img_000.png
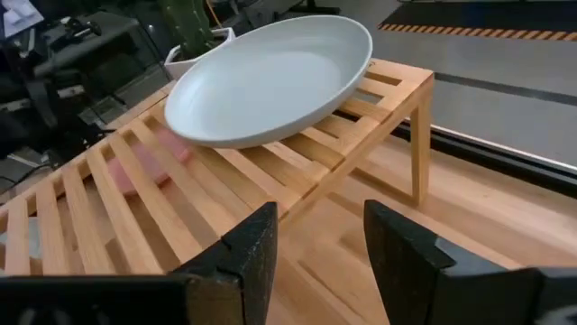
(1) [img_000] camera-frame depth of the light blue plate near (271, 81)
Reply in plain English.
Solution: The light blue plate near (271, 81) sits about 0.291 metres away.
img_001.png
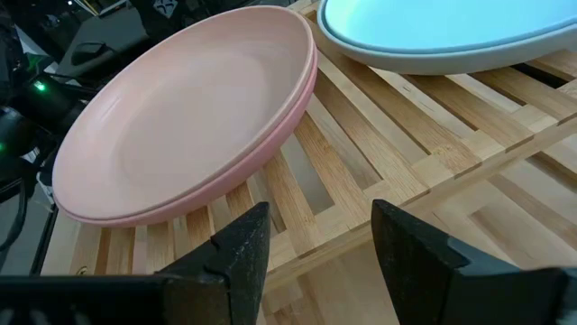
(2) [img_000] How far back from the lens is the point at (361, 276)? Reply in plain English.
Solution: That's 0.306 metres.
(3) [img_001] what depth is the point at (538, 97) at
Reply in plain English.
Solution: Somewhere near 0.145 metres.
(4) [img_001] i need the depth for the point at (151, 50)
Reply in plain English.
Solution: About 0.255 metres.
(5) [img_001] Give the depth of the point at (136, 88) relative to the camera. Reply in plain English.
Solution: Roughly 0.250 metres from the viewpoint.
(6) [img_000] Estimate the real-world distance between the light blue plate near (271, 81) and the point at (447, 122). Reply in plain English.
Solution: It comes to 1.425 metres.
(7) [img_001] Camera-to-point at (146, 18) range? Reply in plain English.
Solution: The camera is 0.518 metres from the point at (146, 18).
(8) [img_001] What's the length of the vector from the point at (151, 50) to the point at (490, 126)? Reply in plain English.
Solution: Somewhere around 0.261 metres.
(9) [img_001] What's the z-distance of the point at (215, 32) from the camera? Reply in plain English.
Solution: The point at (215, 32) sits about 0.247 metres away.
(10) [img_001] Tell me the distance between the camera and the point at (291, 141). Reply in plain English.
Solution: Roughly 0.194 metres from the viewpoint.
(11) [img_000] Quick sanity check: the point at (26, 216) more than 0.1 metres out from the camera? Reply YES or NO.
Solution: YES.
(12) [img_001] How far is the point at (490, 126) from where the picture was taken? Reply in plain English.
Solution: Roughly 0.144 metres.
